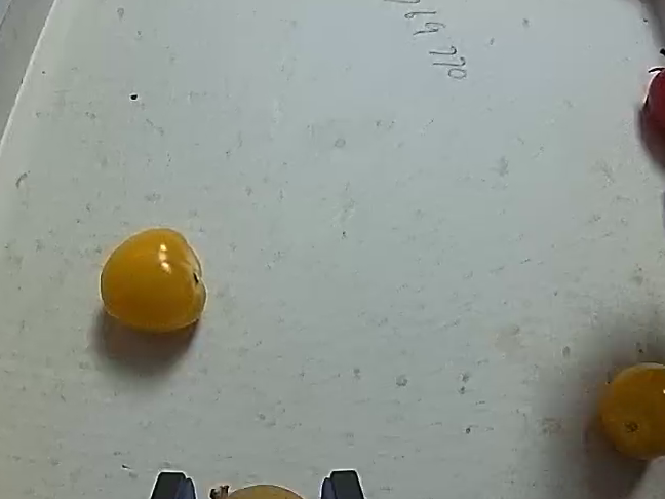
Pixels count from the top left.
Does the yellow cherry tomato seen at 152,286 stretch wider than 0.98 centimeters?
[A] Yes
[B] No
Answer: [A] Yes
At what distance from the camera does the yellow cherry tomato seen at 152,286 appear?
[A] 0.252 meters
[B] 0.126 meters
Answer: [B] 0.126 meters
